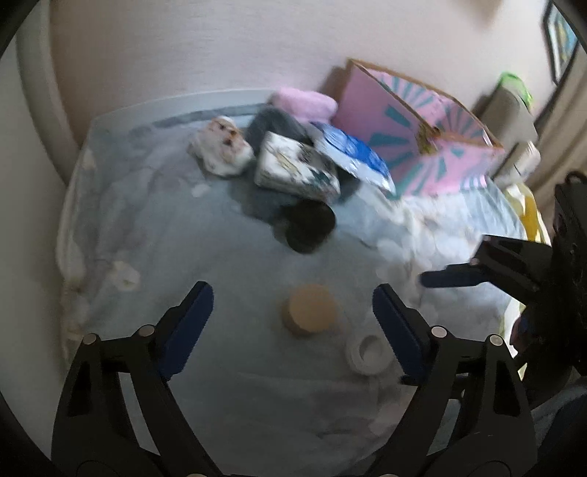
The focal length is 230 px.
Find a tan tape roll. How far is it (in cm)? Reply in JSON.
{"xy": [310, 310], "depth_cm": 15.7}
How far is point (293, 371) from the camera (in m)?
0.144
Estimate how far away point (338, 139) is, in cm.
18.0
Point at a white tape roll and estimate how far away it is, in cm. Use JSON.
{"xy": [368, 354], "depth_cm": 15.7}
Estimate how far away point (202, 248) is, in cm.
17.7
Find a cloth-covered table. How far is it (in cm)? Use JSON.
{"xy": [164, 228], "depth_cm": 17.6}
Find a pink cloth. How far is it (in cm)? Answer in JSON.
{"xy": [304, 102], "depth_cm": 25.3}
